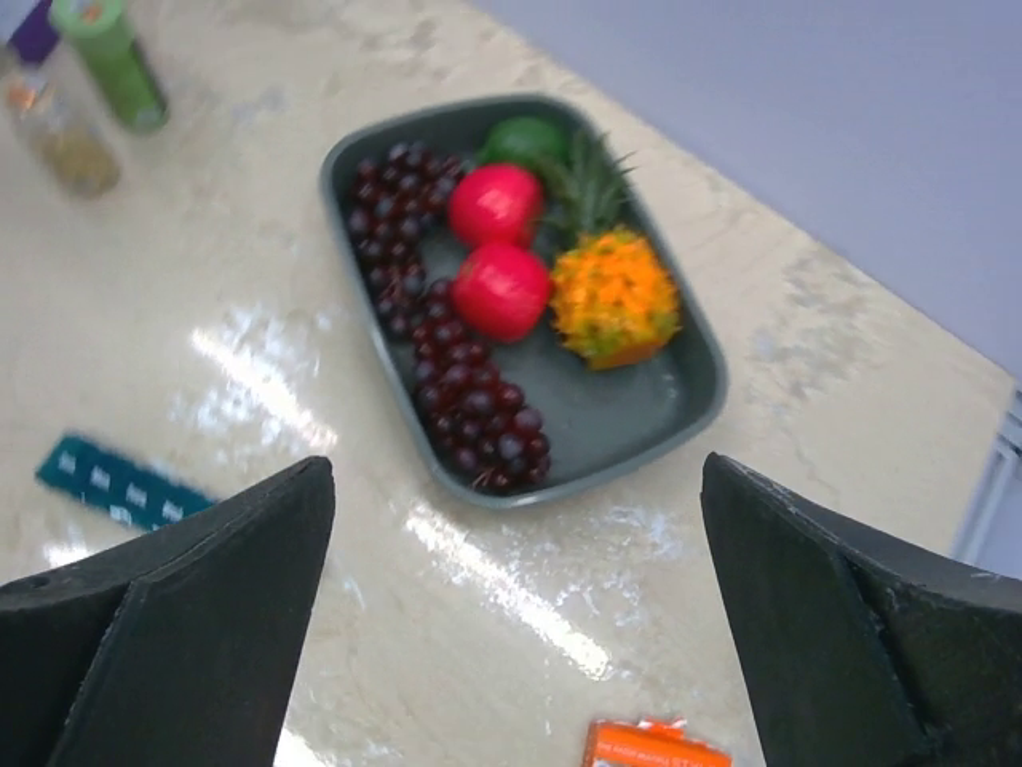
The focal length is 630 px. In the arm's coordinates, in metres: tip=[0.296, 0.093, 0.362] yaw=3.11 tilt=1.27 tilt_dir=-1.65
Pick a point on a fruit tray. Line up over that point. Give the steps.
Fruit tray: pixel (615, 419)
Going straight down, the gripper lands at: (450, 594)
Offset right in the picture ≈ 0.132 m
Offset up in the picture ≈ 0.145 m
Picture right, in the arm's axes = (cos(yaw), sin(yaw)) = (cos(3.11), sin(3.11)) = (-1.000, 0.032)
Picture up, in the arm's axes = (-sin(yaw), cos(yaw)) = (-0.032, -1.000)
Move = offset right · picture right + offset up · picture up = 0.132 · (-1.000, 0.032) + 0.145 · (-0.032, -1.000) = (-0.137, -0.141) m
Target = tip + move = (0.296, 0.093) + (-0.137, -0.141) = (0.159, -0.048) m
Distance to move = √((-0.137)² + (-0.141)²) = 0.197 m
Lined up to begin with (within 0.02 m)? 0.197 ≥ 0.02, so no
